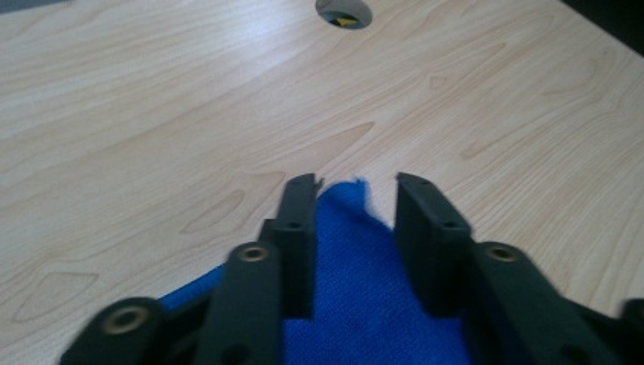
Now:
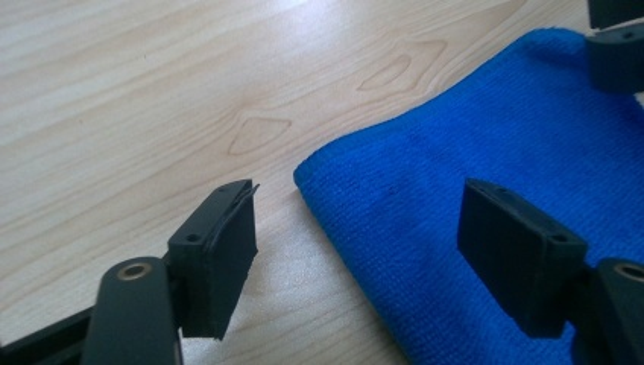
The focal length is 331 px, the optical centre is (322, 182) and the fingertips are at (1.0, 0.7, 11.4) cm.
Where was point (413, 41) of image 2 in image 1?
[251, 174]
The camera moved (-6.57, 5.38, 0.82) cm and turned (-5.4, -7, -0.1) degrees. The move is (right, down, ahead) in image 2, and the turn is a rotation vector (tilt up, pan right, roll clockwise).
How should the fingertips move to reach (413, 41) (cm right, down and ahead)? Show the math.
Match in image 1: (251, 174)
Lens distortion: small
Corrected for the turn = (251, 174) rotated by (5.4, 7, 0.1) degrees = (292, 143)
Parallax in x = 292 - 413 = -121 px
Pixels from centre = 292 - 322 = -30 px
Depth = (focal length * move right - pixels from centre * move ahead) / parallax = (331 * (-6.57) - (-30) * 0.82) / (-121) = (-2174.67 - (-24.6)) / (-121) = -2150.07 / (-121) = 17.8 cm
Right of the camera = (x - centre x) * depth / focal length = (413 - 322) * 17.8 / 331 = 4.9 cm
Down from the camera = (y - centre y) * depth / focal length = (41 - 182) * 17.8 / 331 = -7.6 cm
Offset = (right, down, depth) - fingertips = (4.9, -7.6, 17.8) - (1.0, 0.7, 11.4) = (3.9, -8.3, 6.4) cm
Between the fingers? no
